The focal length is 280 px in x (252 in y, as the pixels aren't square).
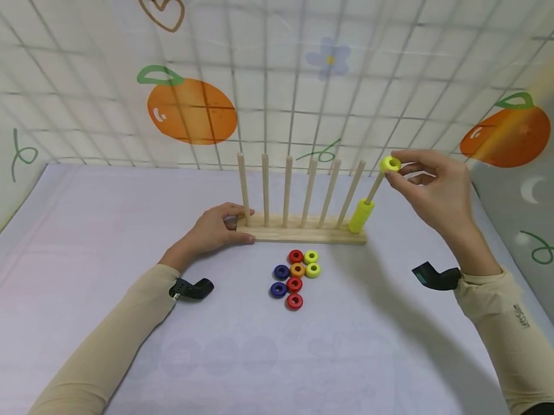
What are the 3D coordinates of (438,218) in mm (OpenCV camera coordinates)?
(190, 14, 313)

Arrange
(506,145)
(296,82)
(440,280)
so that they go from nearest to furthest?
(440,280) → (296,82) → (506,145)

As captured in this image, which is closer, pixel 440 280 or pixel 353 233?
pixel 440 280

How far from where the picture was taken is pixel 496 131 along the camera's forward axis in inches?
20.75

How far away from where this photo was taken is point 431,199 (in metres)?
0.315

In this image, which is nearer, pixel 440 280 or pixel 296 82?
pixel 440 280

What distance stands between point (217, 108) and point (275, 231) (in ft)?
0.903

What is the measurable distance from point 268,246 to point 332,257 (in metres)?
0.128

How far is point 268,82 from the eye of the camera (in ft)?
1.517

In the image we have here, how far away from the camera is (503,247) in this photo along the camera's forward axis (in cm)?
56.9

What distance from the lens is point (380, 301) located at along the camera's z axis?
47.9cm

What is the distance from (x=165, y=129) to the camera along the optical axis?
1.834 feet

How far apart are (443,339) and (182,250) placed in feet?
1.503

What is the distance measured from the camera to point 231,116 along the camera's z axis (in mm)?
530

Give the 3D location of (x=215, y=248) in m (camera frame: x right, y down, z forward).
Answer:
(-0.107, 0.081, 0.501)

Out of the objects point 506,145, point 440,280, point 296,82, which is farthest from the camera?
point 506,145

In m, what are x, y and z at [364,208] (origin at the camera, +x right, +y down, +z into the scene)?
(0.158, 0.002, 0.490)

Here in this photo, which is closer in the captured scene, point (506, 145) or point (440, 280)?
point (440, 280)

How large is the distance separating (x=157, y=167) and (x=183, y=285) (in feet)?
1.194

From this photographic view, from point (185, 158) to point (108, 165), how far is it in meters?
0.187

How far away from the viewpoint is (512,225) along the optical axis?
1.822 feet

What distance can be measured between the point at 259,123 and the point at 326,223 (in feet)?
0.849

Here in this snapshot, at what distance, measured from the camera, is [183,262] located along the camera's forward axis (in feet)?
1.535
